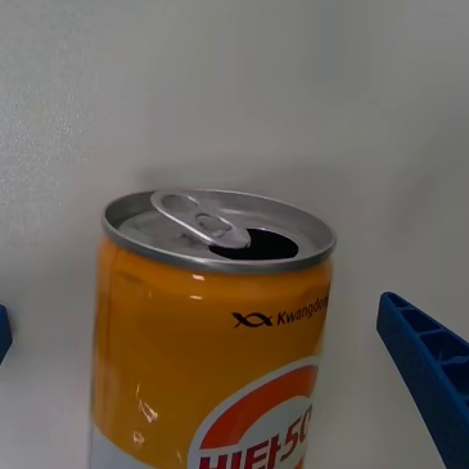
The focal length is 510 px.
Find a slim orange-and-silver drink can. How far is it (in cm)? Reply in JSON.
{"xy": [210, 384], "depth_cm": 9.3}
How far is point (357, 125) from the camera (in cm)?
14.2
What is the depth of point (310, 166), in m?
0.143
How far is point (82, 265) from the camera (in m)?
0.140
